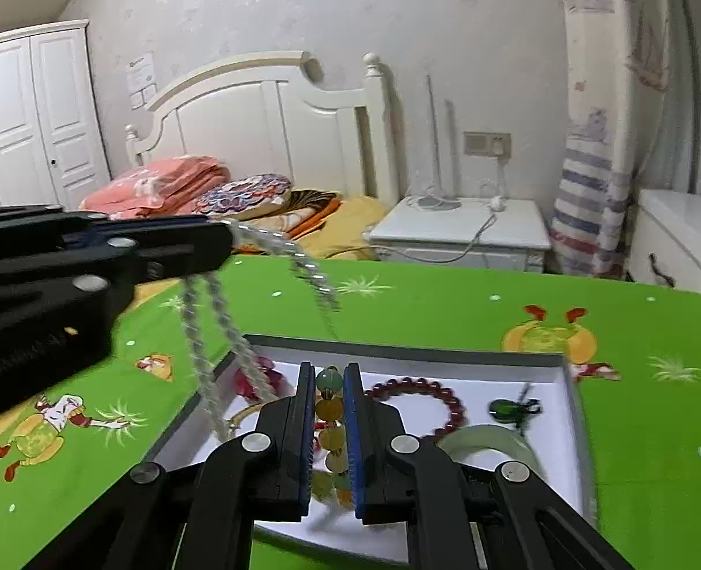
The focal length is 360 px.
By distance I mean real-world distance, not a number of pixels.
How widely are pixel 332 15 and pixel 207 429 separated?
1435mm

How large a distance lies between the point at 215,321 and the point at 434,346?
0.263m

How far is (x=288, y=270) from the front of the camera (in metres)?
0.520

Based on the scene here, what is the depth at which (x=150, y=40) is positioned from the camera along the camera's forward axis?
1389 mm

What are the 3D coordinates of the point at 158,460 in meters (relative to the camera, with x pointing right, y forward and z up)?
(-0.140, 0.212, -0.130)

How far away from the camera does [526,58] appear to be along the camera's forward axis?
93.5 centimetres

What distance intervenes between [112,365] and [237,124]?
1381 millimetres

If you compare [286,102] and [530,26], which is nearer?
[530,26]

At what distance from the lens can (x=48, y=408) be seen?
0.937 feet

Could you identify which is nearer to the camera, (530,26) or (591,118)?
(591,118)

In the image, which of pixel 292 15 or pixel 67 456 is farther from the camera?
pixel 292 15

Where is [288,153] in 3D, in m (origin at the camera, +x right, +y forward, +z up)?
(-0.256, 1.424, 0.562)

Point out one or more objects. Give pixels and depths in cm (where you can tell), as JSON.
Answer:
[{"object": "white tray", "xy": [568, 397], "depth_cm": 22.4}, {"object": "yellow-green bead bracelet", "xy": [332, 431]}, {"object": "pearl necklace", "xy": [233, 336]}]

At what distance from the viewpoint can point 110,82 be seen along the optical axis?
1620mm

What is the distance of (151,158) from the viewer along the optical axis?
5.709 feet

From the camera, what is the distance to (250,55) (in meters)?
1.221

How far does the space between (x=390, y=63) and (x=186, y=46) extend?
106.7 cm

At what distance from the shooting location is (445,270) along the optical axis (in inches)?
18.27
